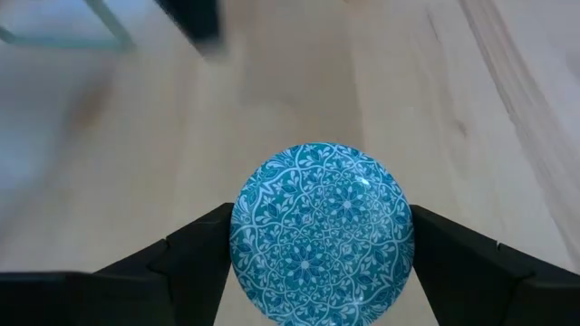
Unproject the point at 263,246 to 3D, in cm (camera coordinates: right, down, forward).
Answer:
(-0.9, 2.6, 9.4)

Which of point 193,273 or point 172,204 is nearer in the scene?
point 193,273

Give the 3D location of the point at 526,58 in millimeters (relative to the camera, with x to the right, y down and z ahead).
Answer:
(166, -77, 206)

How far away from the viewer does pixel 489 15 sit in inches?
9.03

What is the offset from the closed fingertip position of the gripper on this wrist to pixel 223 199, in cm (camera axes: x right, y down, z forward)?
(-5.9, 0.5, 9.7)

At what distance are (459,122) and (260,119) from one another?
14.2 centimetres

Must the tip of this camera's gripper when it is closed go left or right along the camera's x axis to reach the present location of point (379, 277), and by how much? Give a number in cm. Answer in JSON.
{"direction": "right", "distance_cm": 1.8}

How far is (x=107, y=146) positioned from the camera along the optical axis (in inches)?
9.93

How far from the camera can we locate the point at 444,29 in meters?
0.233

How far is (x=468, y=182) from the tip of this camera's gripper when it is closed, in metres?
0.118

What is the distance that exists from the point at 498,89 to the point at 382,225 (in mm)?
169

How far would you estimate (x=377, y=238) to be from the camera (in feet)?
0.313

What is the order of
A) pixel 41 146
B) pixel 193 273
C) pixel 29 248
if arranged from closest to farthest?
1. pixel 193 273
2. pixel 29 248
3. pixel 41 146

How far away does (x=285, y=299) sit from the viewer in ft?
0.304

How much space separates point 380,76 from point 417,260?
0.166 m

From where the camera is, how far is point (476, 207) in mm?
170

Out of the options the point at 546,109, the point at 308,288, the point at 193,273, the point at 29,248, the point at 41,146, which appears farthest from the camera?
the point at 41,146

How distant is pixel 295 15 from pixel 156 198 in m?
0.205

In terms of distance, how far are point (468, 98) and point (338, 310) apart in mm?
178

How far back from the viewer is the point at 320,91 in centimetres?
23.1

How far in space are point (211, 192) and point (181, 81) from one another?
0.120 m

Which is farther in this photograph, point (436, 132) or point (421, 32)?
point (421, 32)

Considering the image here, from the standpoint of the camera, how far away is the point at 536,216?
0.531 ft

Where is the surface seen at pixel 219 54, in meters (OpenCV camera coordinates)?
(-0.068, -0.104, 0.274)

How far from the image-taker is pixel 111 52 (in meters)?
0.313

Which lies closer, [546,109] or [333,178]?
[333,178]

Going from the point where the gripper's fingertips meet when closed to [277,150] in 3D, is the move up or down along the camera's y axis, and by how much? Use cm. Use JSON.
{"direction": "up", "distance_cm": 3.0}
